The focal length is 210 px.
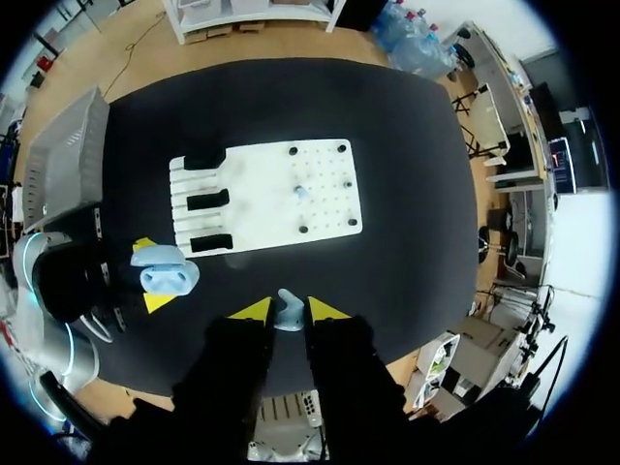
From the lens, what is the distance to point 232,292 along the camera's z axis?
0.301 meters

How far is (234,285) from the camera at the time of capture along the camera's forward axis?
0.990 ft

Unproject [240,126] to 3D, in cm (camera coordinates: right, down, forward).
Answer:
(-9.1, -16.0, 29.3)

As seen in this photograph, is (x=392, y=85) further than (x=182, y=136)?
Yes

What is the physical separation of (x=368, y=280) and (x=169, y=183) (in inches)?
14.74

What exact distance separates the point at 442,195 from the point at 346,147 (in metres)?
0.252

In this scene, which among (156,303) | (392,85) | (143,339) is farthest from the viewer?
(392,85)

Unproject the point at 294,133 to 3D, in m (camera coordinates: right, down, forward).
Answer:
(-0.006, -0.150, 0.307)

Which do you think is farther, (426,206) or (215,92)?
(426,206)

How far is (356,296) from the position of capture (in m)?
0.336

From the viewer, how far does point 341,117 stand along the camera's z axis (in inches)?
12.58

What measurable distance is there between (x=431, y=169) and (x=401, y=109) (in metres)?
0.141

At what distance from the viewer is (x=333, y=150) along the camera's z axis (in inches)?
12.31

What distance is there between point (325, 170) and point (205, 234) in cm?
20.8

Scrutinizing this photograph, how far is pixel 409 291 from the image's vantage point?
14.02 inches

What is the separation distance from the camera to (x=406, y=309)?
358mm

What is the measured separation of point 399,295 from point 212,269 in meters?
0.345

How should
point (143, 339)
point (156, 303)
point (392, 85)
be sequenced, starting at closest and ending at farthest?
point (156, 303)
point (143, 339)
point (392, 85)

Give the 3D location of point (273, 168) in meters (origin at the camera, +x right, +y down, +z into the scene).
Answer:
(-0.036, -0.087, 0.298)

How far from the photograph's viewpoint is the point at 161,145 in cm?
27.1

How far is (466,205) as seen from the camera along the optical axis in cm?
38.3

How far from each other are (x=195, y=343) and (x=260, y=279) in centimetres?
18.0
